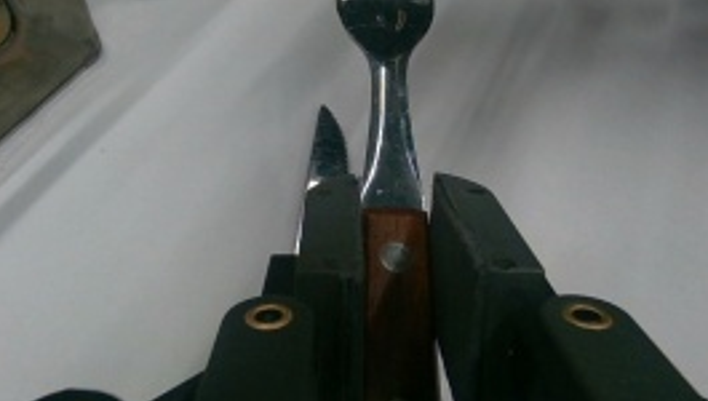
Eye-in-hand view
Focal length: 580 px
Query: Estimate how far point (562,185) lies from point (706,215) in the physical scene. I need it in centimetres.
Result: Around 4.8 centimetres.
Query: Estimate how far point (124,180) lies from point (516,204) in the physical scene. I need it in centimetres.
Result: Around 13.5 centimetres.
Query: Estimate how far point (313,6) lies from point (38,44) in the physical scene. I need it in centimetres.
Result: Around 11.5 centimetres.
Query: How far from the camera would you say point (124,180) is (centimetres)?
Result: Roughly 19.7 centimetres.
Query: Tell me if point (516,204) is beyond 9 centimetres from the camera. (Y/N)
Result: Y.
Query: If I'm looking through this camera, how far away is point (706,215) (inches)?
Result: That's 7.8 inches.
